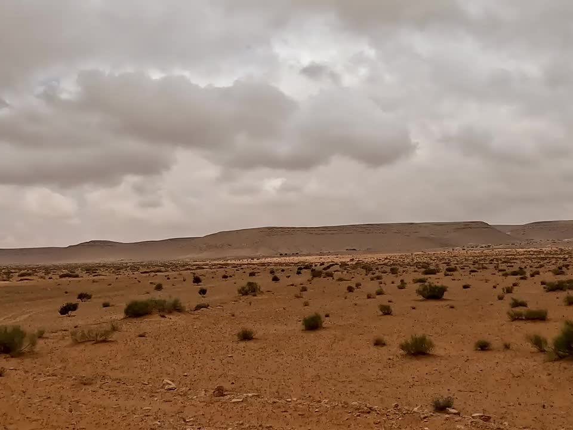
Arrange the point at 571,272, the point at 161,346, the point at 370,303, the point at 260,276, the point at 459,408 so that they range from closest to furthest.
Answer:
the point at 459,408
the point at 161,346
the point at 370,303
the point at 571,272
the point at 260,276

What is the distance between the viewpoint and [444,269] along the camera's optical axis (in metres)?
53.6

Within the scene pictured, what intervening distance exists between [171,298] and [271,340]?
15906 mm

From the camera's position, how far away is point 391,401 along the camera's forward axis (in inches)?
461

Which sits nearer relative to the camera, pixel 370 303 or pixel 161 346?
pixel 161 346

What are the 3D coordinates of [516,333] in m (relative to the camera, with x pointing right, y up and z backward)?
(7.44, -3.83, -18.09)

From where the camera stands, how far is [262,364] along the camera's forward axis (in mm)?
15455

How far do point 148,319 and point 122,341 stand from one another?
492 centimetres

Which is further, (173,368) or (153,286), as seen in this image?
(153,286)

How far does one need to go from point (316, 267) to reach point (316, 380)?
190 ft

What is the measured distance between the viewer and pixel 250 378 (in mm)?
13884

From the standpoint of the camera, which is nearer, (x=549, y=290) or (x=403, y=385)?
(x=403, y=385)

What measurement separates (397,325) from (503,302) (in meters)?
7.76

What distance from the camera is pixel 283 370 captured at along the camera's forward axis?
14.6m

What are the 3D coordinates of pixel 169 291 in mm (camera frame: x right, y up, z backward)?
(-8011, -5288, -39530)

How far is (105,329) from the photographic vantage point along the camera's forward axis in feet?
65.2

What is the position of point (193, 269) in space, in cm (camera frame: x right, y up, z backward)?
(-1241, -729, -7640)

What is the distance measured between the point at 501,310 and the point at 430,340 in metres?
7.69

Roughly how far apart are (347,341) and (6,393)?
9.63 metres

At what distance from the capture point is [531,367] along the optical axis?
44.6 ft

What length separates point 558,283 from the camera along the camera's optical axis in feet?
95.4

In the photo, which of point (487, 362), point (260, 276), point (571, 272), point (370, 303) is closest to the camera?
point (487, 362)

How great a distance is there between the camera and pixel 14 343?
17.5 metres
